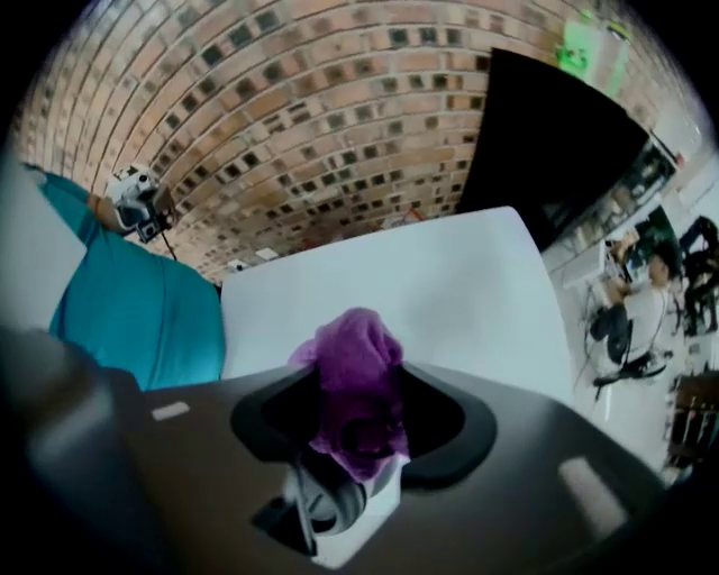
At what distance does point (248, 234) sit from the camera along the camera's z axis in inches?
28.01

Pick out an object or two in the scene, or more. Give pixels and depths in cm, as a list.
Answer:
- bunched cloth (351, 361): 8.3 cm

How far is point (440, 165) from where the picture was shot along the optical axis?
0.512m

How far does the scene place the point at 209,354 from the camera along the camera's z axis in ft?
0.969

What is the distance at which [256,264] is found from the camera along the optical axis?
98.3 cm

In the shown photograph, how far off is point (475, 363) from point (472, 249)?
0.720 ft

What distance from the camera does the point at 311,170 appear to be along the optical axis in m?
0.484

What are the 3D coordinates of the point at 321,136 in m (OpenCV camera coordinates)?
(-0.109, -0.406, 0.380)

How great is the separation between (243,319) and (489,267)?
0.570m

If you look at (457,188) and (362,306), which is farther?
(457,188)

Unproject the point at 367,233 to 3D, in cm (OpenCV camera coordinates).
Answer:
(3.7, -26.3, 88.3)

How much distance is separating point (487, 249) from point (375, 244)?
0.774 feet

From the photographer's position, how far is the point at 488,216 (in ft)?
1.044

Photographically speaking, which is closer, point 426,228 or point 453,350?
point 453,350

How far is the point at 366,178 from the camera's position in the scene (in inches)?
21.53

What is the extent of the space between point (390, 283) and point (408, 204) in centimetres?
54.0

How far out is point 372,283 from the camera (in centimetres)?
33.3

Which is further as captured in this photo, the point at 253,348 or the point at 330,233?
the point at 330,233
